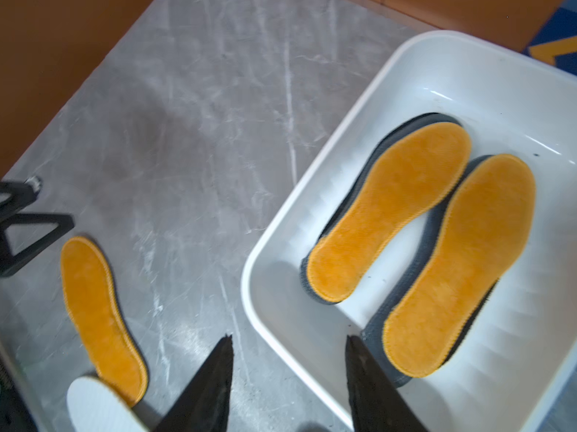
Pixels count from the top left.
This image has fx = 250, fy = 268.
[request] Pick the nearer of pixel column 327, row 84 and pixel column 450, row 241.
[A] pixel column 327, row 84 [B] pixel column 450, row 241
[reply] B
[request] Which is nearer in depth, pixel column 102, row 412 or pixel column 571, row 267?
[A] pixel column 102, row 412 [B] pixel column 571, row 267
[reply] B
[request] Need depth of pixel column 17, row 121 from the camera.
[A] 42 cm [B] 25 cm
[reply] A
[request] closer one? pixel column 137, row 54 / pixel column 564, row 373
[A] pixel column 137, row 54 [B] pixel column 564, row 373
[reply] B
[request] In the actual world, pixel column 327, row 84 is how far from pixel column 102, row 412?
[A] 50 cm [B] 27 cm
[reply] A
